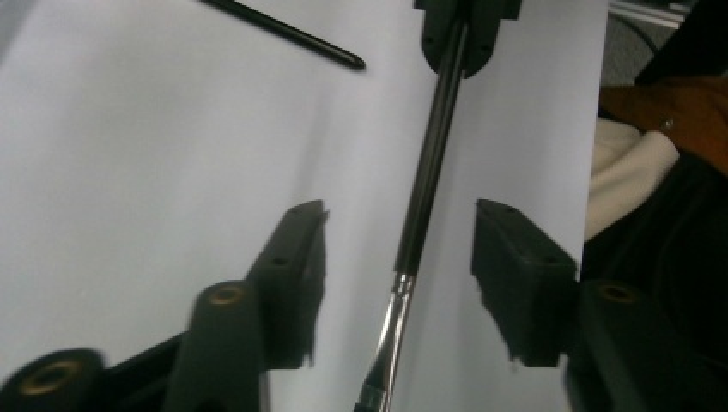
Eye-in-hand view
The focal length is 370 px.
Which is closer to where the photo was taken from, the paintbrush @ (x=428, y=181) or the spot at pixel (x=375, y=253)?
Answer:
The closer one is the paintbrush @ (x=428, y=181).
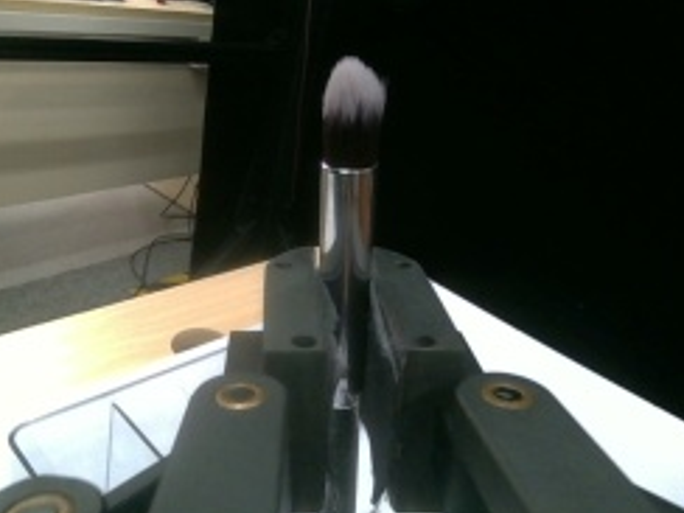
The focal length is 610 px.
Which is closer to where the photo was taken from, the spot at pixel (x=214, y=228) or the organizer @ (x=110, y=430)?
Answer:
The closer one is the organizer @ (x=110, y=430).
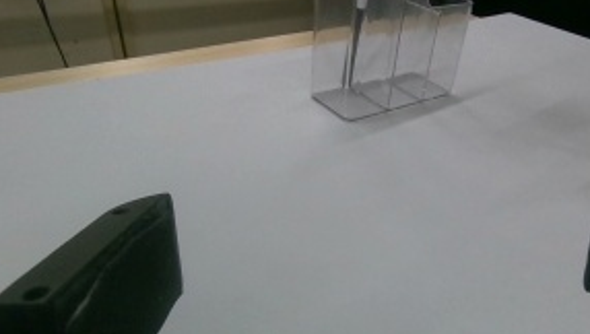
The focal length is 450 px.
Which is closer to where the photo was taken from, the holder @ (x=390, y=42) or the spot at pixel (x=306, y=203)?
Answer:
The closer one is the spot at pixel (x=306, y=203).
